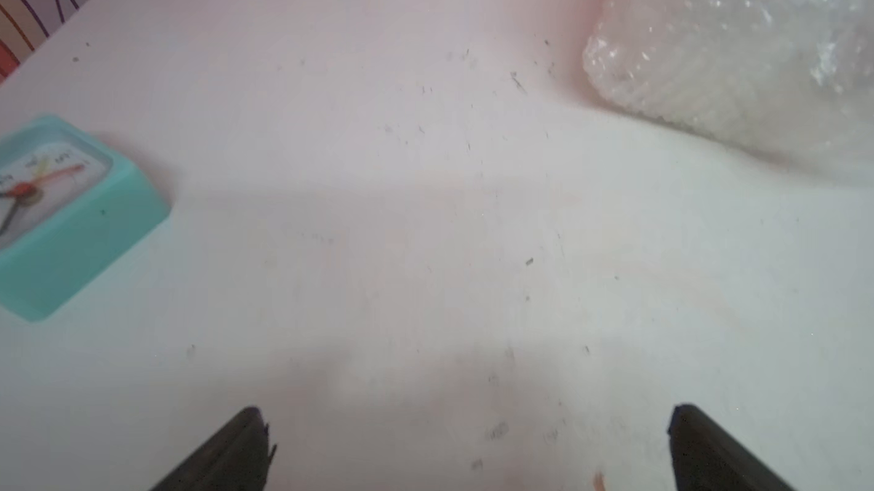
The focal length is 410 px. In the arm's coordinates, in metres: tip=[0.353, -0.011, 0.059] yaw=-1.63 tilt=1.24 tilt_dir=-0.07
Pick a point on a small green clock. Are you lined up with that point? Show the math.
Small green clock: pixel (20, 212)
Spot straight below the gripper: (457, 481)
Offset right in the image ≈ -0.166 m
Offset up in the image ≈ 0.073 m
Image right, in the arm's axes = (cos(yaw), sin(yaw)) = (cos(-1.63), sin(-1.63)) = (-0.059, -0.998)
Image up, in the arm's axes = (-sin(yaw), cos(yaw)) = (0.998, -0.059)
Move = offset right * image right + offset up * image up = -0.166 * (-0.059, -0.998) + 0.073 * (0.998, -0.059) = (0.083, 0.161) m
Goal = tip + move = (0.353, -0.011) + (0.083, 0.161) = (0.436, 0.150) m
Length of the move = sqrt(0.083^2 + 0.161^2) = 0.181 m
Lined up (within 0.02 m)? 0.181 >= 0.02, so no
